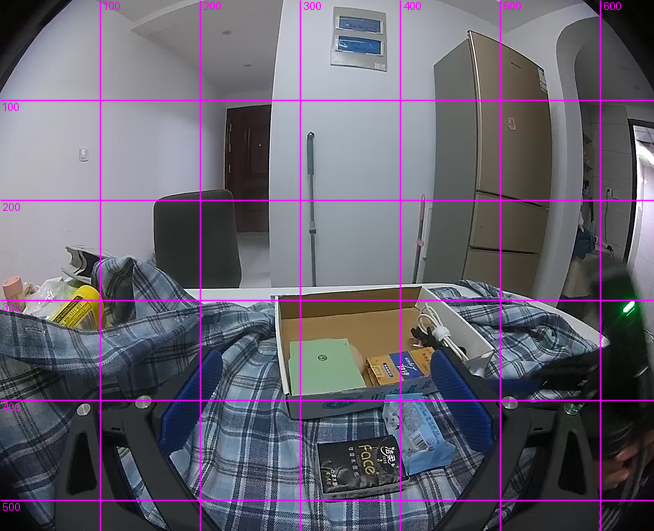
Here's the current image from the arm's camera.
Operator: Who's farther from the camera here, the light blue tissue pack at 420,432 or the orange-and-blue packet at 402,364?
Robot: The orange-and-blue packet.
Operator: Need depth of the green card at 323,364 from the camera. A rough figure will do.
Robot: About 246 millimeters.
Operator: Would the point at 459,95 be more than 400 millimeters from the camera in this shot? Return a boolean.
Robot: True
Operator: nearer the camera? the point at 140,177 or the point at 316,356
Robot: The point at 316,356.
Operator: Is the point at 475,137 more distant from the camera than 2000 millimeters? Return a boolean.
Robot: False
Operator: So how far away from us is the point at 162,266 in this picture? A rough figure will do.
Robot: About 904 millimeters.
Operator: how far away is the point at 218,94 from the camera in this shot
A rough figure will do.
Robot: About 2814 millimeters.
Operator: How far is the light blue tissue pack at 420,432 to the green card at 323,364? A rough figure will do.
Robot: About 121 millimeters.
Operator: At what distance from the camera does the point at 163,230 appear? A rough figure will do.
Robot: About 828 millimeters.
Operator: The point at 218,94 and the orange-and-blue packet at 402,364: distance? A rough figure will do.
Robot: About 4210 millimeters.
